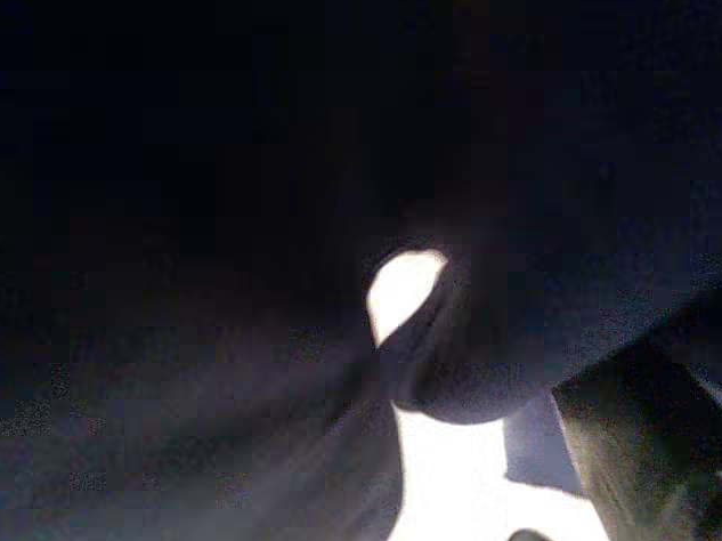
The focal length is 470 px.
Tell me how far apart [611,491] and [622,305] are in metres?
0.03

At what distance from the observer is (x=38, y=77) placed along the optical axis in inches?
2.02

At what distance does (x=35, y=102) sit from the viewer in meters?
0.05

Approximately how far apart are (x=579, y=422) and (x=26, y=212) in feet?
0.24

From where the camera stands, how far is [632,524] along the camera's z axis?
5.7 cm

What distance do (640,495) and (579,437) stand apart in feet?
0.03

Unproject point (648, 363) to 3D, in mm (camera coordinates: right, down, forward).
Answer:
(39, 12, 61)

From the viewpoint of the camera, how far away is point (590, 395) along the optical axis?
6.4cm

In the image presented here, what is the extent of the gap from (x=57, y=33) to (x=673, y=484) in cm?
8.9

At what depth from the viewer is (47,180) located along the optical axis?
50 millimetres

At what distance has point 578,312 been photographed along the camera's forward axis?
0.199ft

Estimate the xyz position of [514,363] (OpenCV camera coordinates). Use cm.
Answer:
(2.2, 1.3, 6.5)

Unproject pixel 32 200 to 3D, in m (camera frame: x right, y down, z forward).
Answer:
(-0.035, -0.007, 0.049)

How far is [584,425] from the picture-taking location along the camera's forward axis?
65mm

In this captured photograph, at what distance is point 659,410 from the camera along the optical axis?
0.06m

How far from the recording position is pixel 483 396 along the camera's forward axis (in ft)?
0.23
